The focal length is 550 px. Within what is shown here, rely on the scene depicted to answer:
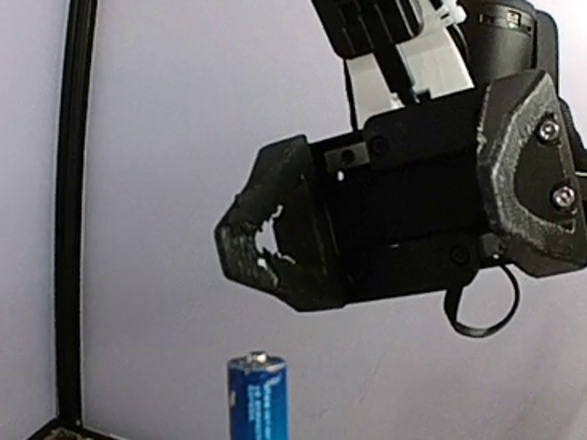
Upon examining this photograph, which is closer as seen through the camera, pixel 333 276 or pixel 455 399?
pixel 333 276

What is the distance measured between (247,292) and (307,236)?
0.552 m

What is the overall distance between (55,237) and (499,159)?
0.760 metres

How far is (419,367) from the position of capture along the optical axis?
703 mm

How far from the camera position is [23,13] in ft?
1.998

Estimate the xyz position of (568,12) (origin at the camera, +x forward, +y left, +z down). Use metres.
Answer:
(0.584, -0.340, -0.252)

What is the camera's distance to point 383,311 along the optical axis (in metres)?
0.702

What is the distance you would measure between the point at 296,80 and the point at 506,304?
388 millimetres

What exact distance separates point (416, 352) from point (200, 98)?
0.440 m

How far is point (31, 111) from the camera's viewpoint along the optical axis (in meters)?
0.666

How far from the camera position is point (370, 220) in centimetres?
20.9

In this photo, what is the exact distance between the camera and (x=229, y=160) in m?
0.713

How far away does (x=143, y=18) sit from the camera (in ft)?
2.314

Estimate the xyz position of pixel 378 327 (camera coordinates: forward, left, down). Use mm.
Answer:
(706, -112, 140)

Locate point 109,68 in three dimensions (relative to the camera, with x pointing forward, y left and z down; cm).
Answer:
(73.0, 25.9, -21.7)

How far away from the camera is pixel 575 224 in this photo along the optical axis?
0.161 meters

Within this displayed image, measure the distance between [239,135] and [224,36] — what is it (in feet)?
0.434

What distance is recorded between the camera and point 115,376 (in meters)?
0.814

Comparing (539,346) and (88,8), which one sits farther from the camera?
(88,8)

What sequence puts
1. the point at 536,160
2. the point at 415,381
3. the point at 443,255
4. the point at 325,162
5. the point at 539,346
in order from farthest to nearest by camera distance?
the point at 415,381 > the point at 539,346 > the point at 325,162 > the point at 443,255 > the point at 536,160

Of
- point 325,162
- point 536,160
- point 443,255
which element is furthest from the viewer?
point 325,162

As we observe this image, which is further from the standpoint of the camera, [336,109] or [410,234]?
[336,109]

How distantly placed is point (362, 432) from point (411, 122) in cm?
64.1
